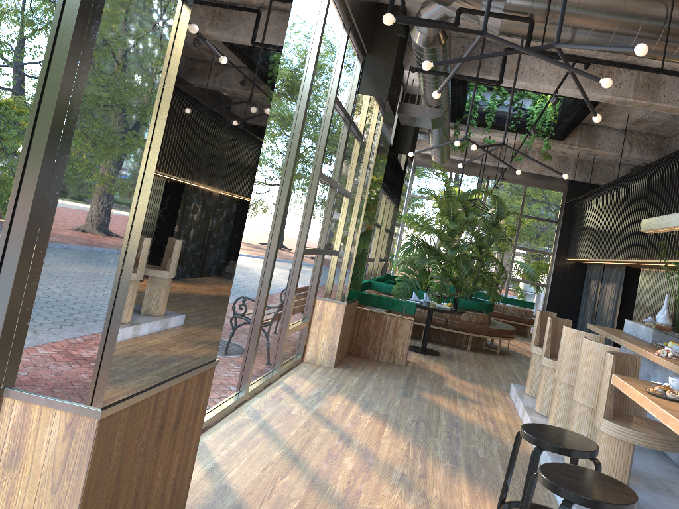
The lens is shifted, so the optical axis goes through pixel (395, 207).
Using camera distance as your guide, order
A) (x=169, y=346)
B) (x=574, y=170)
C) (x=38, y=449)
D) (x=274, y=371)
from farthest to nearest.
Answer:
1. (x=574, y=170)
2. (x=274, y=371)
3. (x=169, y=346)
4. (x=38, y=449)

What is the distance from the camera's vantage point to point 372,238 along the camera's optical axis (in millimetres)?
11031

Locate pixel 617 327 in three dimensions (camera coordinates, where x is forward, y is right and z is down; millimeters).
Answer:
(11395, 4301, 2317)

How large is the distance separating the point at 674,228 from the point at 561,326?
1.64 m

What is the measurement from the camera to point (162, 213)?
2.21 m

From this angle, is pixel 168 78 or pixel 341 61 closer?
pixel 168 78

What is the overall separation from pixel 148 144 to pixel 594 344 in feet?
11.8

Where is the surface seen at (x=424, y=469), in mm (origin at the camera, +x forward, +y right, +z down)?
(4241, 212, 1889)

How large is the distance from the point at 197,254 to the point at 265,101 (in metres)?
0.92

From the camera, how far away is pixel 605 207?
1176 cm

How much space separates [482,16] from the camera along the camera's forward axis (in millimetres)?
5063

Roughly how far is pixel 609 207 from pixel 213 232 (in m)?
10.1

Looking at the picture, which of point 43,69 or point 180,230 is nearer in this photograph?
point 43,69

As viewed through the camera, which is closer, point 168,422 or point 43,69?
point 43,69

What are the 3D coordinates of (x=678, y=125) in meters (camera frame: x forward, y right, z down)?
(9.89, 4.75, -1.38)

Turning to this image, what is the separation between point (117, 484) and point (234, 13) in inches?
76.6

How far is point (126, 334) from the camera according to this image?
6.97ft

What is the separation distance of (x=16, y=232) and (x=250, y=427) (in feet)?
9.26

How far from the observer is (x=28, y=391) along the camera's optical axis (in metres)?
2.08

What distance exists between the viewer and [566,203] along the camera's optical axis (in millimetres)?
14720

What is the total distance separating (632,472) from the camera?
4.66 metres

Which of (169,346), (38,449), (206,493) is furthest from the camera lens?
(206,493)

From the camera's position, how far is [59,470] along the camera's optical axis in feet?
6.70
